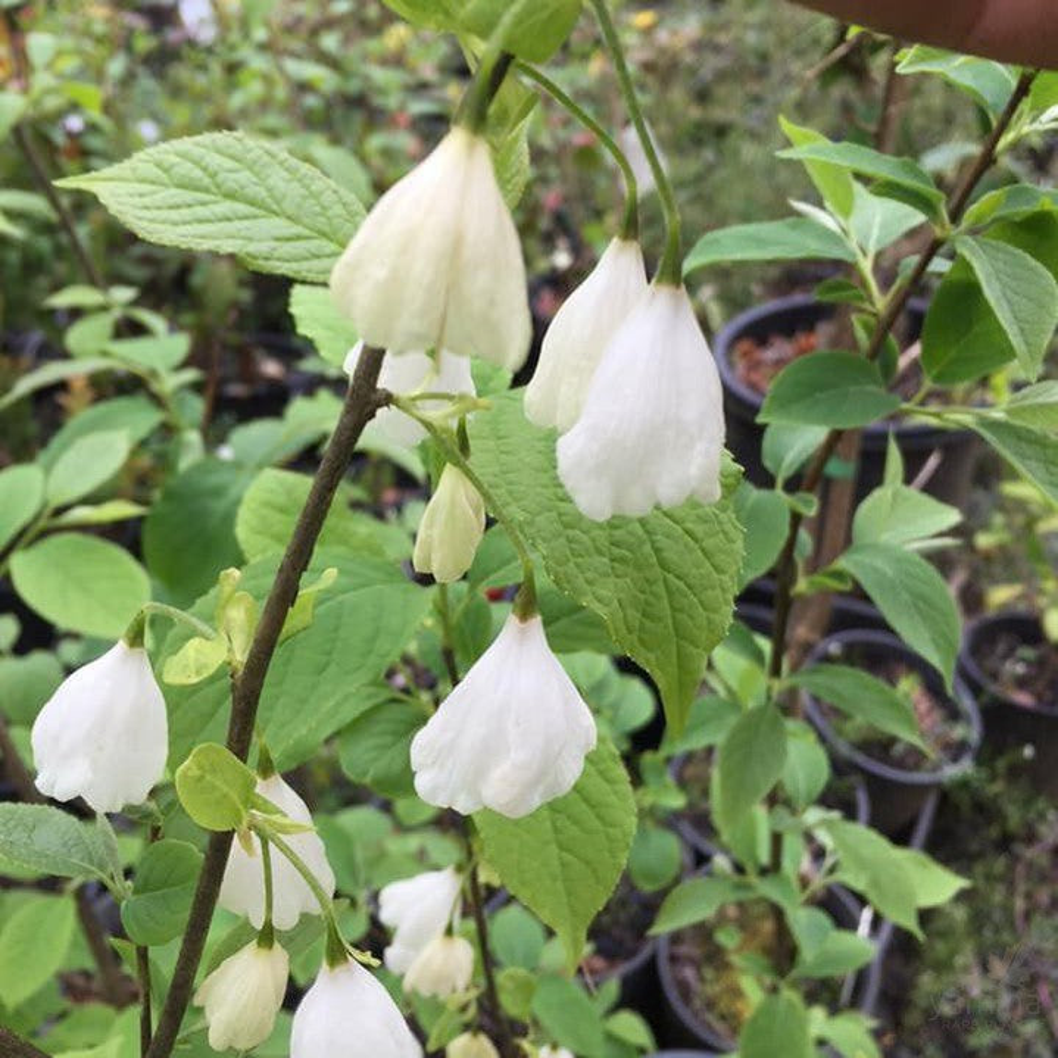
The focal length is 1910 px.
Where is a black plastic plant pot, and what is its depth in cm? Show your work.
Pixel: (876, 436)
Edge pixels: (717, 342), (970, 480)
Apparent size = √((970 − 717)² + (480 − 342)²) = 288 px
Real size ≈ 15.4 cm
Depth = focal length × real size / apparent size = 1910 × 15.4 / 288 = 102.1 cm
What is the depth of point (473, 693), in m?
0.327
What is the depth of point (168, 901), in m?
0.367
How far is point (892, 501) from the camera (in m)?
0.507
